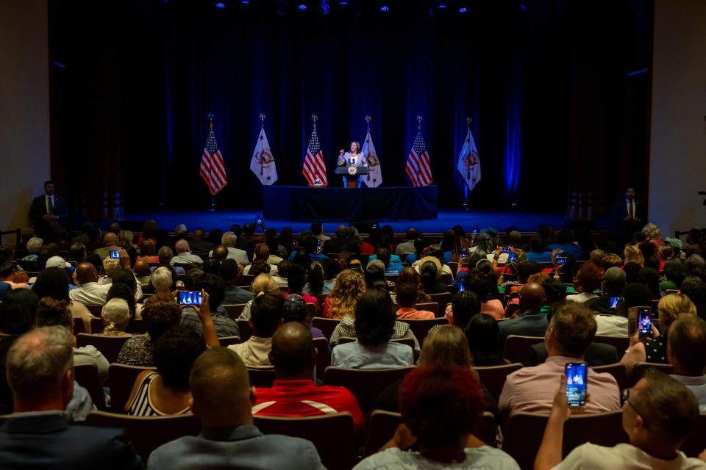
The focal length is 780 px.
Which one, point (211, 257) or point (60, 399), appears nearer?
point (60, 399)

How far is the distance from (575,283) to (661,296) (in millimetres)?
1072

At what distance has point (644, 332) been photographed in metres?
4.03

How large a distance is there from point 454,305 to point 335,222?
33.7 ft

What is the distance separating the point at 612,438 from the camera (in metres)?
2.82

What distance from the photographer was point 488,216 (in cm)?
1652

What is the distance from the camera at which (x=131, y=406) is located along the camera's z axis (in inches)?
120

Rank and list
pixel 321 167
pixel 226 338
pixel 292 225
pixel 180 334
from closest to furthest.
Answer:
pixel 180 334 → pixel 226 338 → pixel 292 225 → pixel 321 167

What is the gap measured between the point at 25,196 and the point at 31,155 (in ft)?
2.31

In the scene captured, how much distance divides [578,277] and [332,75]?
46.5ft

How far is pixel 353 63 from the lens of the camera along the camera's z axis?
18.8m

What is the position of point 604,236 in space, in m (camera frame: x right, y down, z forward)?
(3.40, 0.01, 10.54)

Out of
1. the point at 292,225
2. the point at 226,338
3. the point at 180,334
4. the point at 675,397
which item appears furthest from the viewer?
the point at 292,225

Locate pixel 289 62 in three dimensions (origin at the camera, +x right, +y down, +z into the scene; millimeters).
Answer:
(-1523, -4128, 18641)

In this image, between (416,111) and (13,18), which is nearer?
(13,18)

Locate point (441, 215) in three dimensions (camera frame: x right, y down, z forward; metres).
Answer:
(1.89, -0.42, 16.61)

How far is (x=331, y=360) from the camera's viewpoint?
4055 millimetres

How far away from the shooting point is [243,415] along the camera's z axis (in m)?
2.23

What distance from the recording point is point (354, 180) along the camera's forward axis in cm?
1514

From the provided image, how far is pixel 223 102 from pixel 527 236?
8.72 meters

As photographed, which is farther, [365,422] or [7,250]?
[7,250]

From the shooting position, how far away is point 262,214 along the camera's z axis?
53.4 feet

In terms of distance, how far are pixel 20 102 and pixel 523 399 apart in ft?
36.9
